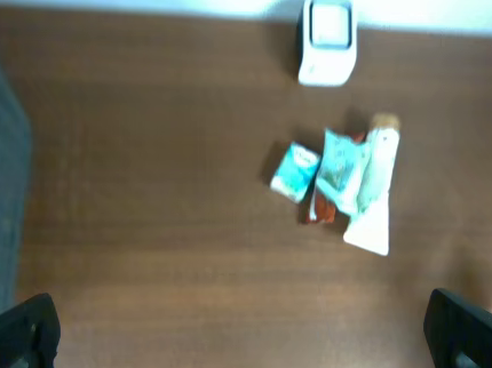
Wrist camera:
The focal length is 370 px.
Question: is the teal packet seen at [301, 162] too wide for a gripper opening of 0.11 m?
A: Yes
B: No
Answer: B

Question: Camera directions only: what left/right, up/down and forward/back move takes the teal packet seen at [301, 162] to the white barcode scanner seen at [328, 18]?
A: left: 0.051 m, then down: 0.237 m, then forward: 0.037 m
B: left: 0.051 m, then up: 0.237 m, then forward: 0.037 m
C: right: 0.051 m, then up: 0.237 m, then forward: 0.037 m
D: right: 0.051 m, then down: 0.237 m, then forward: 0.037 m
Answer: C

